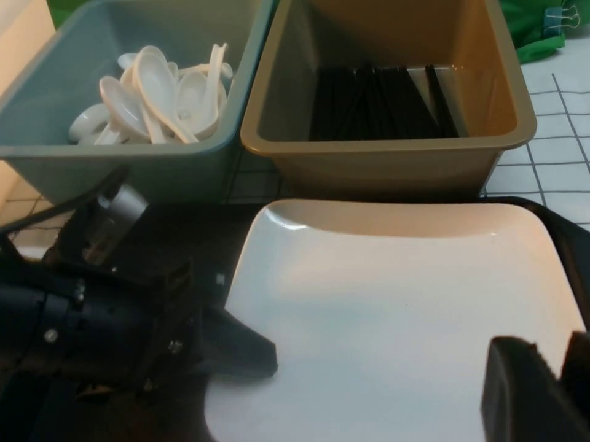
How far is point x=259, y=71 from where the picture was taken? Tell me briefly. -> Around 51.2 centimeters.
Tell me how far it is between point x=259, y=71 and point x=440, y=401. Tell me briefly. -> Around 32.4 centimeters.
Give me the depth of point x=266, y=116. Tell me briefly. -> That's 47.6 centimeters.
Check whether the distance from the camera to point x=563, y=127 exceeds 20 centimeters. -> yes
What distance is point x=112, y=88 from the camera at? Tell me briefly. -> Roughly 53.6 centimeters from the viewpoint.
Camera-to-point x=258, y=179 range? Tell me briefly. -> That's 54.6 centimeters.
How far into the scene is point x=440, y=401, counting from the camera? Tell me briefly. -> Maybe 35.1 centimeters.
